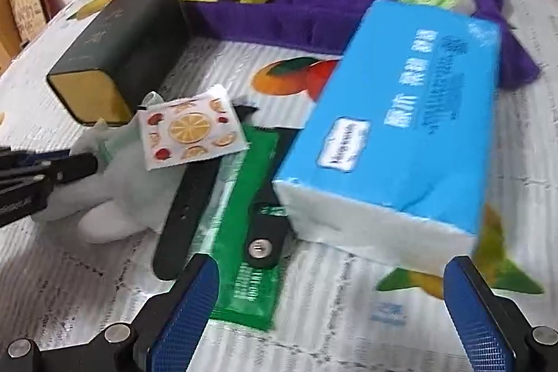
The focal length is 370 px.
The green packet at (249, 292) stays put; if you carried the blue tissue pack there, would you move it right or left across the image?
Left.

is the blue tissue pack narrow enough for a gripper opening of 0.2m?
Yes.

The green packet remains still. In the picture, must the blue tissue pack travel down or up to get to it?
Down.

